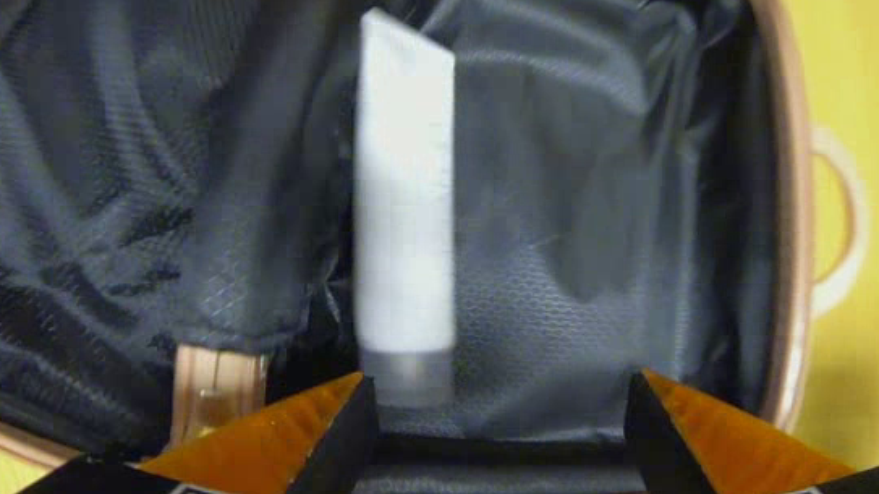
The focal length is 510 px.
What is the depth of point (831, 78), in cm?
36.7
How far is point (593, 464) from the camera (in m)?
0.18
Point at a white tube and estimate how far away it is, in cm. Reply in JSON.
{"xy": [408, 67], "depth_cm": 20.0}
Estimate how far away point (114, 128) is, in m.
0.15
